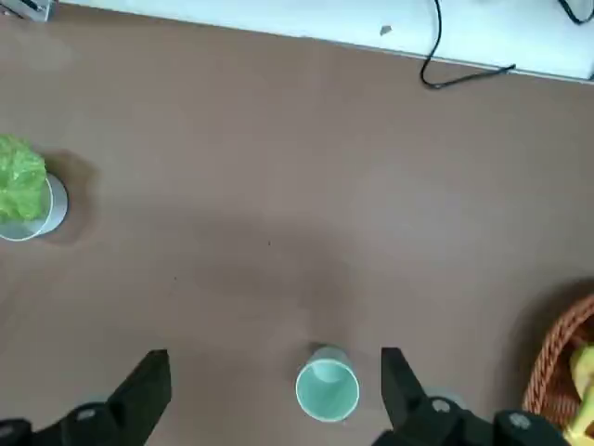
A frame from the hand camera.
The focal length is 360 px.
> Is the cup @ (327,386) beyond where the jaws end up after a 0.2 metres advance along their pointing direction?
Yep
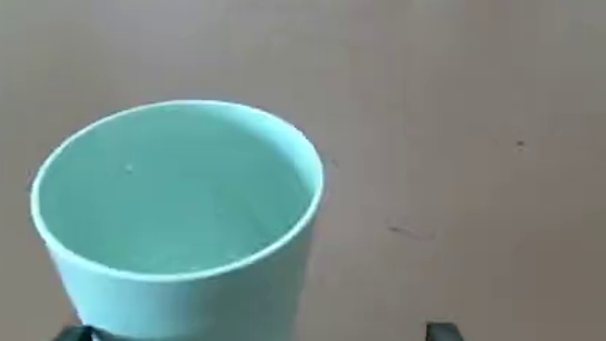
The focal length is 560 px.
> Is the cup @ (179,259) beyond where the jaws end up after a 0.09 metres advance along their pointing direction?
Nope
